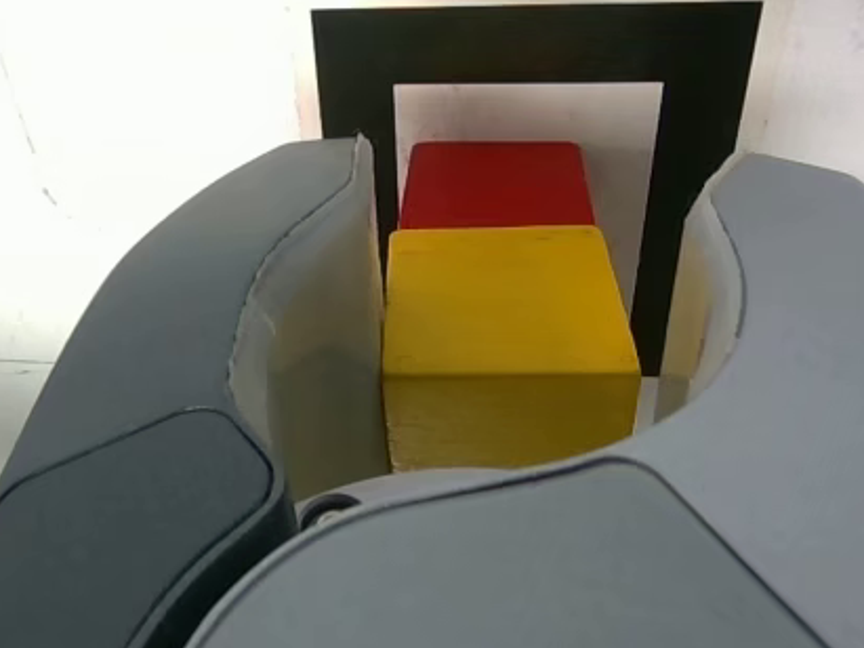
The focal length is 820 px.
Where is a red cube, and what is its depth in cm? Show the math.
Pixel: (490, 179)
Edge pixels: (406, 185), (587, 185)
Size in pixels = 587 - 406 = 181 px
True size ~ 3.9 cm
Distance from the camera = focal length * true size / size in pixels = 820 * 3.9 / 181 = 17.7 cm
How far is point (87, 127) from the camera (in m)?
0.211
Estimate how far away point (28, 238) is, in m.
0.232
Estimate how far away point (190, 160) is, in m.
0.212
